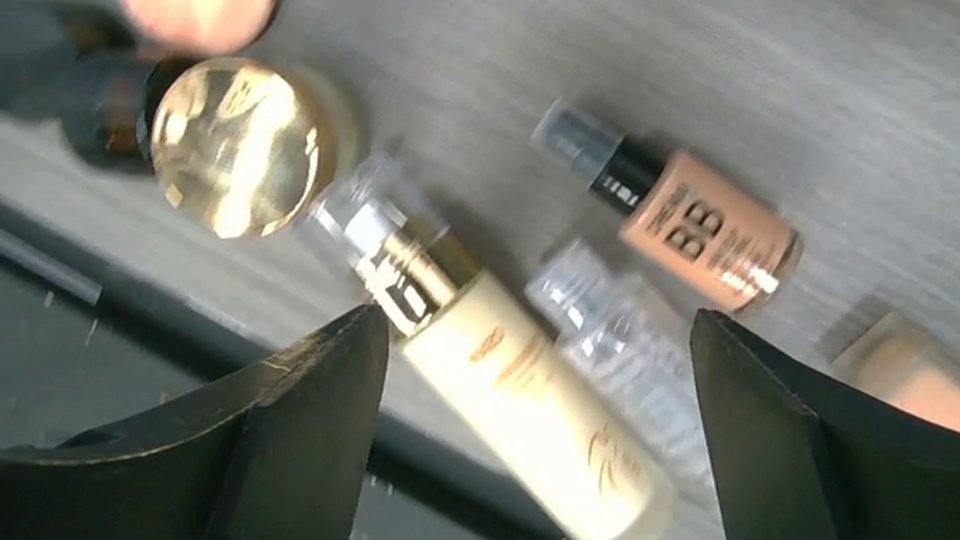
If the tan BB bottle located at (x=689, y=213) were picked up and set down at the gold-rimmed compact, it would have traveled across the image to the left.
If the tan BB bottle located at (x=689, y=213) were picked up and set down at the small black jar, it would have traveled across the image to the left.
Which way the gold-rimmed compact moves to reach the cream foundation bottle located at (x=531, y=425), left or right in the image: right.
Vertical direction of the tan BB bottle located at (x=689, y=213) from the cream foundation bottle located at (x=531, y=425) in the frame: up
In image terms, the vertical direction the cream foundation bottle located at (x=531, y=425) must move to reach the small black jar is up.
